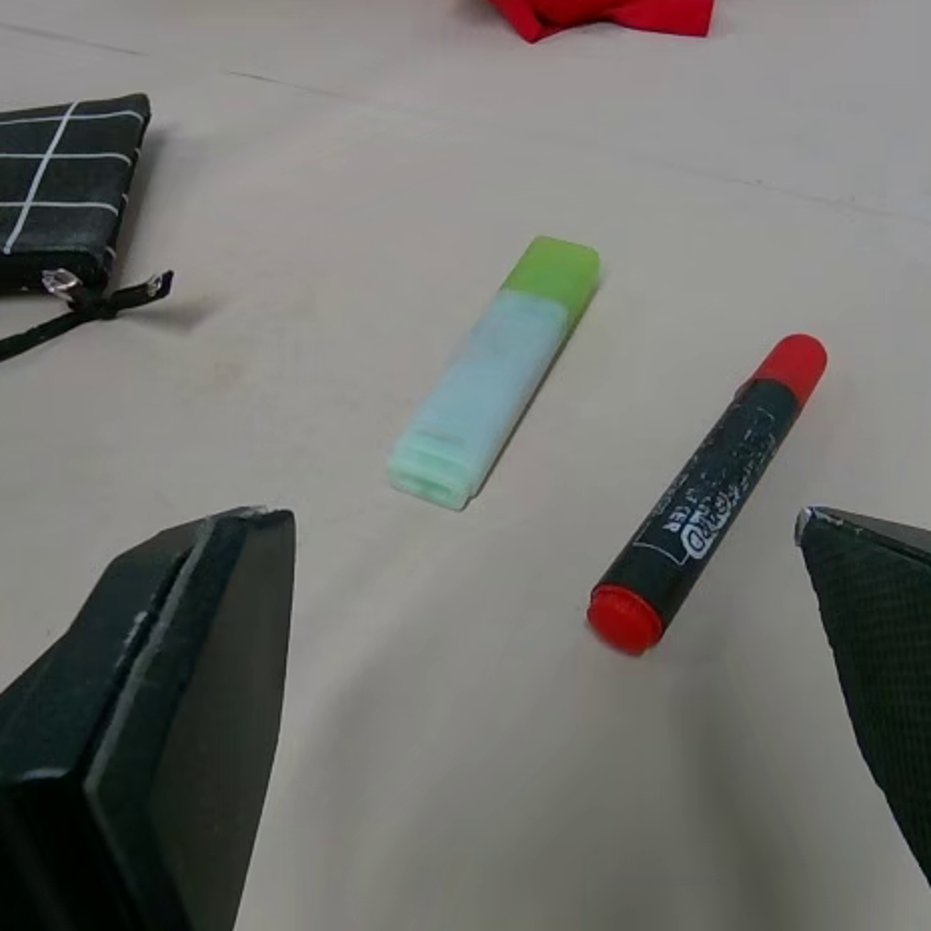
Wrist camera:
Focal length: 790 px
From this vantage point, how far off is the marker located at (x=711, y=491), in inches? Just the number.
7.5
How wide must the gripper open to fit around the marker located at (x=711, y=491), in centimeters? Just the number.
1.7
